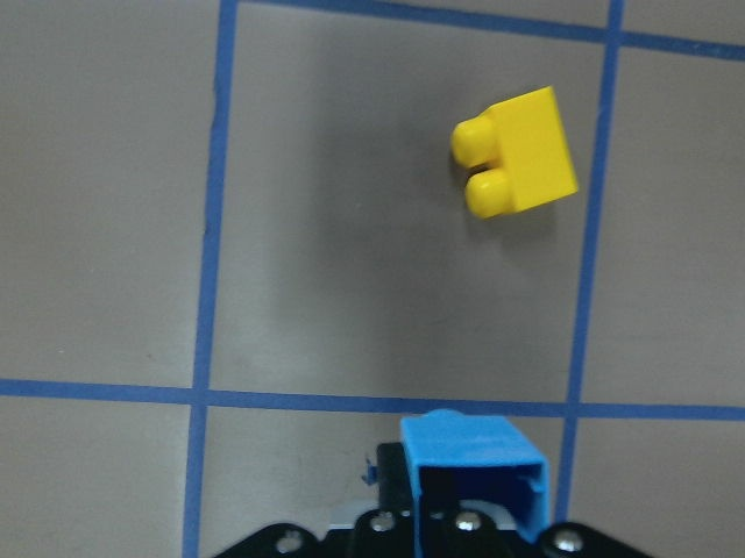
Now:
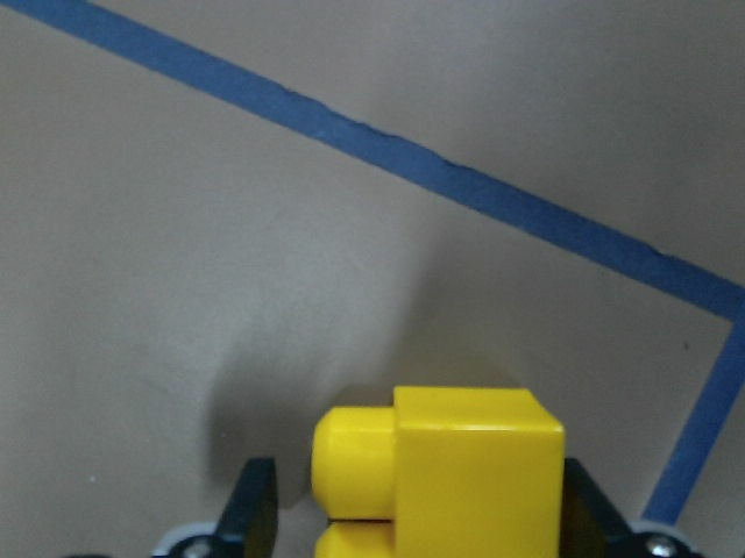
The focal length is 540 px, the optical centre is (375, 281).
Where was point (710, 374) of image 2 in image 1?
[598, 72]
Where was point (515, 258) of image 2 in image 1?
[502, 48]
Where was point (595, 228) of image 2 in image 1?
[530, 24]
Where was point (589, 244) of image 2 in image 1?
[530, 32]
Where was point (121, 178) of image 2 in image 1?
[326, 67]
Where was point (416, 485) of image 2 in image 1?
[500, 130]
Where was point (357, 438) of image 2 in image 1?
[471, 126]
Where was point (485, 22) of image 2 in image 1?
out of view
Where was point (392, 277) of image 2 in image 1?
[454, 73]
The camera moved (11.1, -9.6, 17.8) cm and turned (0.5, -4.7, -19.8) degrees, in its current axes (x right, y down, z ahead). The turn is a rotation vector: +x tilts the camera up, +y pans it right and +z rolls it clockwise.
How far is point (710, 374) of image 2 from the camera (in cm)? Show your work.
In image 1: (598, 72)
Lens distortion: small
With the camera's turn undone = (598, 72) rotated by (-0.5, 4.7, 19.8) degrees = (711, 167)
Parallax in y = 167 − 374 = -207 px
Pixels from centre = 167 − 281 = -114 px
Depth = (focal length × move down − pixels from centre × move ahead) / parallax = (540 × (-9.6) − (-114) × 17.8) / (-207) = (-5184 − (-2029.2)) / (-207) = -3154.8 / (-207) = 15.2 cm
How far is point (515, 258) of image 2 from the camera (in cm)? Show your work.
In image 1: (502, 48)
Lens distortion: small
With the camera's turn undone = (502, 48) rotated by (-0.5, 4.7, 19.8) degrees = (622, 113)
Parallax in y = 113 − 258 = -145 px
Pixels from centre = 113 − 281 = -168 px
Depth = (focal length × move down − pixels from centre × move ahead) / parallax = (540 × (-9.6) − (-168) × 17.8) / (-145) = (-5184 − (-2990.4)) / (-145) = -2193.6 / (-145) = 15.1 cm
